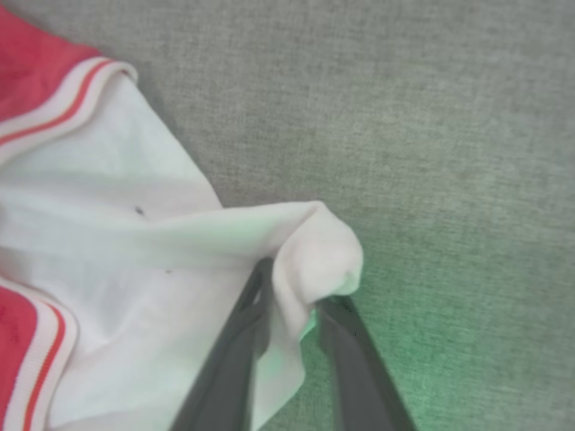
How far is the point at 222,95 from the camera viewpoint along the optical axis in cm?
9.7

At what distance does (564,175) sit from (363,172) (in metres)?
0.059

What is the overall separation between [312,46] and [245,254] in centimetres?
6.8

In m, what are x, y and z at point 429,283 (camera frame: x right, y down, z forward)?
(0.045, 0.021, 0.094)

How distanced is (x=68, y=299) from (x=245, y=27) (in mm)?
104

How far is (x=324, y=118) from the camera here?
9.3cm

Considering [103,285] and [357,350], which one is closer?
[357,350]

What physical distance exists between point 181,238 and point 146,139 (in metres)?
0.032

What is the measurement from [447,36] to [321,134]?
0.047 meters

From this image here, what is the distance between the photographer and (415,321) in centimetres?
9.5

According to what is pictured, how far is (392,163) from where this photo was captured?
0.092 metres

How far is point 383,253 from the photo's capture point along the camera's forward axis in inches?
3.72

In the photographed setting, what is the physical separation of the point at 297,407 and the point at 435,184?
3.49 inches

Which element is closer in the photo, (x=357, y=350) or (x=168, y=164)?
(x=357, y=350)

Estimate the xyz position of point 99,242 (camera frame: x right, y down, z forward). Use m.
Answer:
(-0.057, 0.008, 0.090)

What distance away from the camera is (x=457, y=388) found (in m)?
0.096

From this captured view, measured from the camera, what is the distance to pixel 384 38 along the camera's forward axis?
90 mm

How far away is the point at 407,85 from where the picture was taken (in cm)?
9.0

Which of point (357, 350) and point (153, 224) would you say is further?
point (153, 224)

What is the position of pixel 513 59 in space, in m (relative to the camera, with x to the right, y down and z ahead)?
(0.067, -0.046, 0.086)

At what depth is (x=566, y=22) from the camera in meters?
0.084
